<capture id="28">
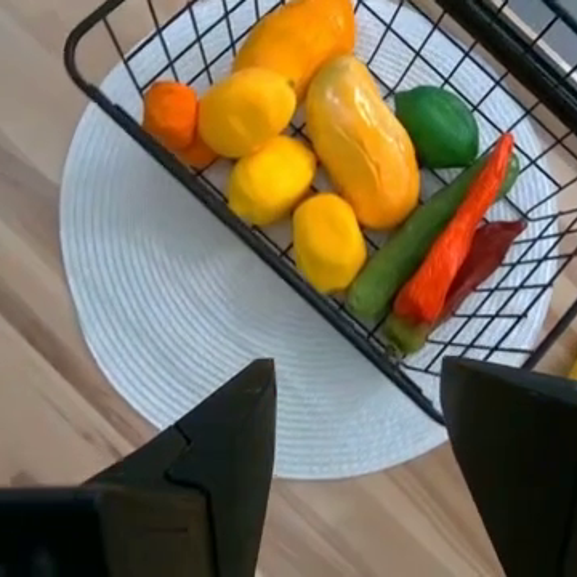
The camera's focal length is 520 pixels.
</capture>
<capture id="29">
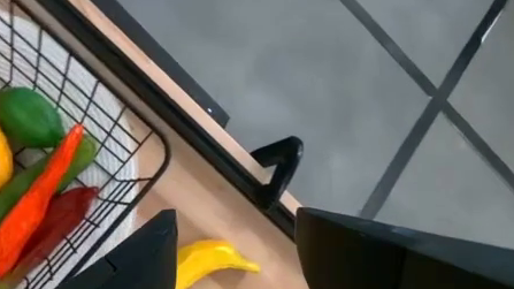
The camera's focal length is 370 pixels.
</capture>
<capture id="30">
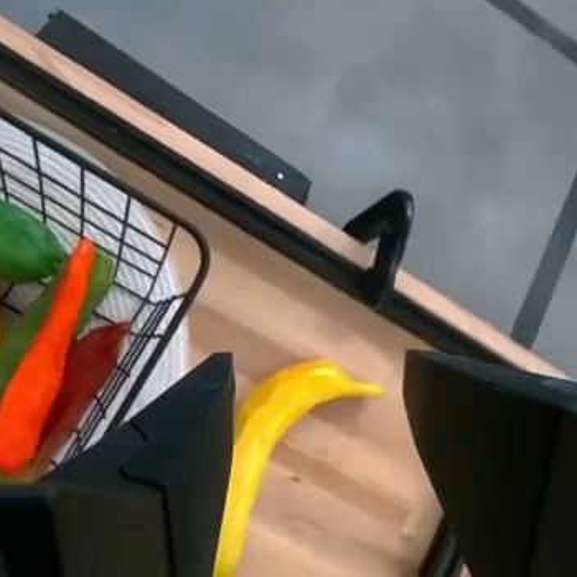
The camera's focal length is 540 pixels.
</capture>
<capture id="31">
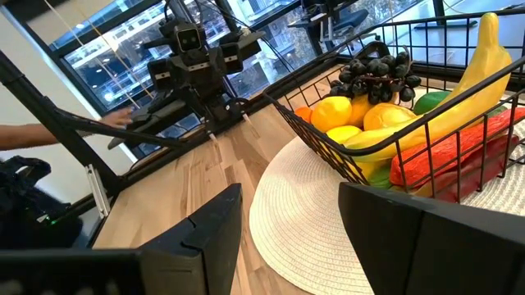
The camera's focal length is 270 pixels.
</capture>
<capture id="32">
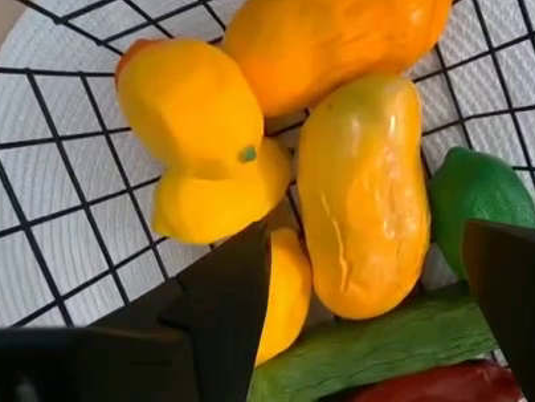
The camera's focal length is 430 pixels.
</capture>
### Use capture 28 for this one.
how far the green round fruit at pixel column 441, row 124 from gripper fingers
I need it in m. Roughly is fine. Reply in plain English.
Distance from the fingertips to the green round fruit at pixel column 441, row 124: 0.29 m.

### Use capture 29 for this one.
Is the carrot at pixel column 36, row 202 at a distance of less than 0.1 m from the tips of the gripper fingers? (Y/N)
N

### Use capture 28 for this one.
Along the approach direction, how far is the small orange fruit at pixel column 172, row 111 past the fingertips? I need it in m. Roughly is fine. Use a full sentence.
Projected onto the approach axis, the distance from the fingertips to the small orange fruit at pixel column 172, row 111 comes to 0.23 m.

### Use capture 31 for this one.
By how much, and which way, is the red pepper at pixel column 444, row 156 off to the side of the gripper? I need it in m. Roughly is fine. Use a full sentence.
With respect to the gripper tips, the lateral displacement of the red pepper at pixel column 444, row 156 is 0.15 m right.

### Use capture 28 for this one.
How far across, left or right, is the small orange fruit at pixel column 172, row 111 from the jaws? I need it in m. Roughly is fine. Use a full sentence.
In the left-right direction, the small orange fruit at pixel column 172, row 111 is displaced from the claw by 0.10 m left.

